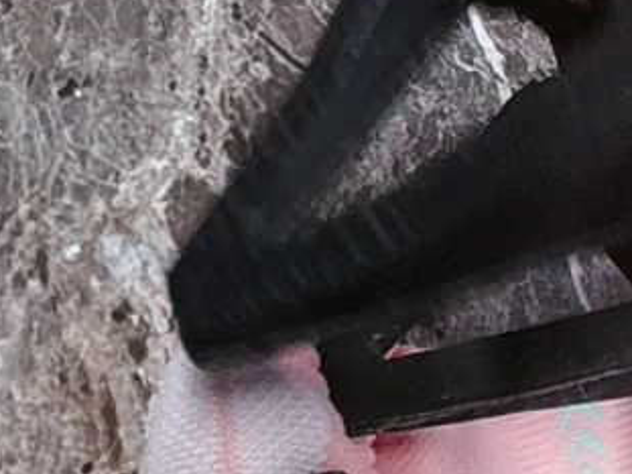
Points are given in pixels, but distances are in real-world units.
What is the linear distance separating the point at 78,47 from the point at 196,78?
26mm

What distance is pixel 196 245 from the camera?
8.5 cm

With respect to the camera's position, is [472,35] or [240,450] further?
[472,35]

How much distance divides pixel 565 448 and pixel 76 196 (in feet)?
0.377

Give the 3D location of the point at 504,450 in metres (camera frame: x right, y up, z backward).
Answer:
(0.039, -0.044, -0.137)

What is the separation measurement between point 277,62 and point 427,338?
0.071 metres

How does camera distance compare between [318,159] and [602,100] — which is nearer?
[602,100]

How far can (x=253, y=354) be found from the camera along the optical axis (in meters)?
0.081

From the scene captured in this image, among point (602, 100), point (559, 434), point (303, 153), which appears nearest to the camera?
point (602, 100)

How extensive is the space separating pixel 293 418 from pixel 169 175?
5.8 centimetres

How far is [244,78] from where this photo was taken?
0.151 m

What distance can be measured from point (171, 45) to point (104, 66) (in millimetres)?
17

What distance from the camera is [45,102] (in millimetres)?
127

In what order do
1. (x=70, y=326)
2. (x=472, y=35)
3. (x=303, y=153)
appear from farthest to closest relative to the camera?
(x=472, y=35) → (x=70, y=326) → (x=303, y=153)

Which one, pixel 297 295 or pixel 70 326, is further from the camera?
pixel 70 326

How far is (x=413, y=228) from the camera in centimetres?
6.6

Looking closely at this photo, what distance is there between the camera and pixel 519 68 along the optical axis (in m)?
0.198

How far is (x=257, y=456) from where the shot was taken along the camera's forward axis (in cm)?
9.3

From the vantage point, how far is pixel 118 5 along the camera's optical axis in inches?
5.66

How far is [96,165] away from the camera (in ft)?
0.419

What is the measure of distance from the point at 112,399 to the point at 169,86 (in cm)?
6.6

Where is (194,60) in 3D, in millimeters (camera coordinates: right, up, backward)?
(-26, 39, -147)

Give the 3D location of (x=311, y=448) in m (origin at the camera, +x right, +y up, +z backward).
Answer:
(0.000, -0.030, -0.096)
